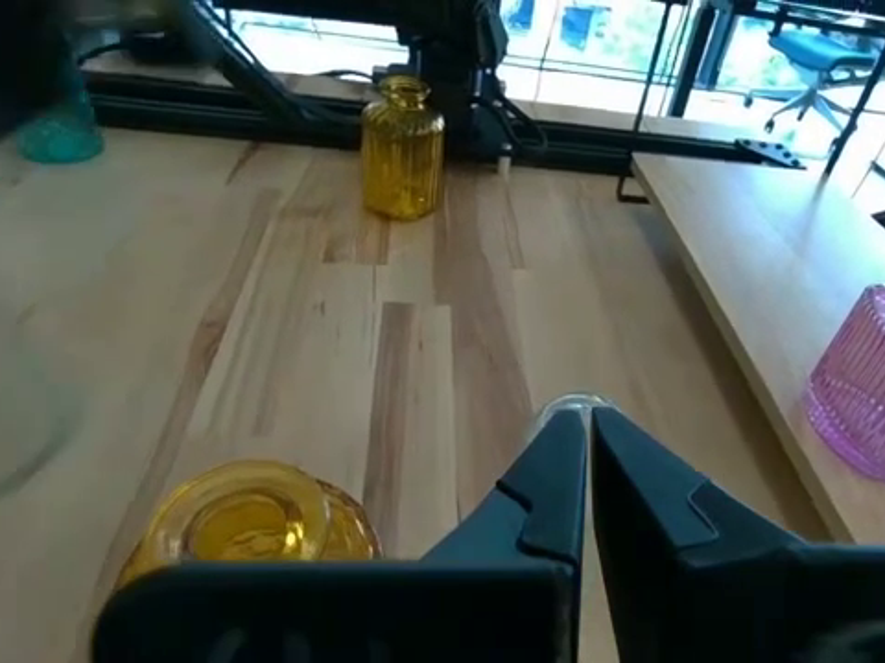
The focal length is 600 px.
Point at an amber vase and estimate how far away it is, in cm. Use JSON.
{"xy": [401, 122], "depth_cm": 42.9}
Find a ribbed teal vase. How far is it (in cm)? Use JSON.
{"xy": [61, 139], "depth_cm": 44.7}
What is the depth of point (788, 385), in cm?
32.3
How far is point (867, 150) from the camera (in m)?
3.309
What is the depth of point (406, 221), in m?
0.470
